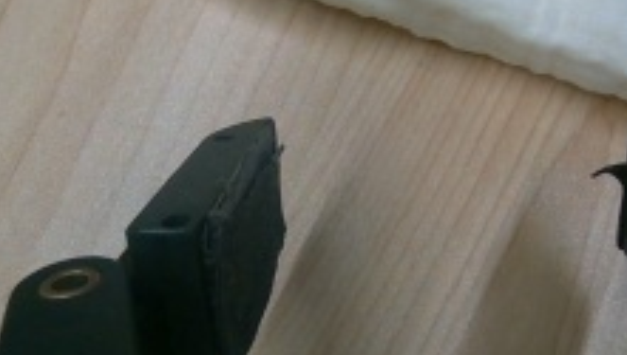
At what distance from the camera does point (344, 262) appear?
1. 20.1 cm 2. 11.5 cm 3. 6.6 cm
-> 2
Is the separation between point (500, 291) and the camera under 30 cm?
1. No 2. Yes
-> 2
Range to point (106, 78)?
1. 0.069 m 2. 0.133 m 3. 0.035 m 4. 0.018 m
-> 2
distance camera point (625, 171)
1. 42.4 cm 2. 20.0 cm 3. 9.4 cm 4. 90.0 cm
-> 3
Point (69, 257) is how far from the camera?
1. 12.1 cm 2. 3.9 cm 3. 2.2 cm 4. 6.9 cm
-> 1
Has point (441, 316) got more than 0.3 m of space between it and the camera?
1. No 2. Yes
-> 1
